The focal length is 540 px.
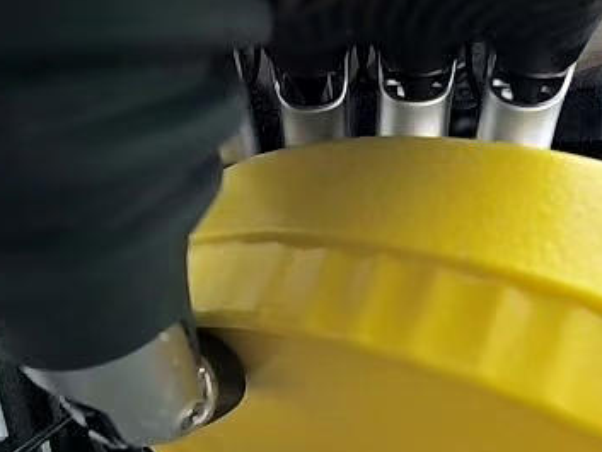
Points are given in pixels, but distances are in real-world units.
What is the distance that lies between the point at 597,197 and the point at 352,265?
0.039 m

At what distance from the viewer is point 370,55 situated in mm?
157

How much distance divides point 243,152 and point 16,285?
0.093 metres

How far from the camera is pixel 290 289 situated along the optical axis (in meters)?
0.088

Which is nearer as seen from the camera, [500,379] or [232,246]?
[500,379]

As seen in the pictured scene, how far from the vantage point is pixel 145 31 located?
5.4cm

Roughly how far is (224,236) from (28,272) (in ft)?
0.145

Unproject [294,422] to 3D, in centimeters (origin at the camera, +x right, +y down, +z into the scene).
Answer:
(-0.2, 5.4, 14.4)

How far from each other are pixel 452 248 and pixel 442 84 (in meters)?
0.062

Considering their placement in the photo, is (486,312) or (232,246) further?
(232,246)

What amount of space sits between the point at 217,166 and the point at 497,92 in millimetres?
75

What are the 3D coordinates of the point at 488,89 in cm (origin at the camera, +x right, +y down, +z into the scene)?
(4.3, -3.1, 12.3)

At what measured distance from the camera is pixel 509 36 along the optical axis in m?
0.090

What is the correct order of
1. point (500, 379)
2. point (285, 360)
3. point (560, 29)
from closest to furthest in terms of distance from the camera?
point (500, 379)
point (560, 29)
point (285, 360)

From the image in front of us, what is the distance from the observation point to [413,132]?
132 mm

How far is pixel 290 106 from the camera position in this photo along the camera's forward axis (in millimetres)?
135

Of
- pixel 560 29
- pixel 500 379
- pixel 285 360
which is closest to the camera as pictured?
pixel 500 379

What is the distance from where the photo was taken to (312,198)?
0.314 ft

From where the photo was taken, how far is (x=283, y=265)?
0.091 metres

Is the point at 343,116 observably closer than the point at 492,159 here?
No

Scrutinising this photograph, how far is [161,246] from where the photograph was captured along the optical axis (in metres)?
0.071

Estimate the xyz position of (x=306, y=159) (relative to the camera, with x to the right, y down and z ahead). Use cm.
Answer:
(0.1, -1.2, 10.3)

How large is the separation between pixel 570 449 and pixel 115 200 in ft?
0.314
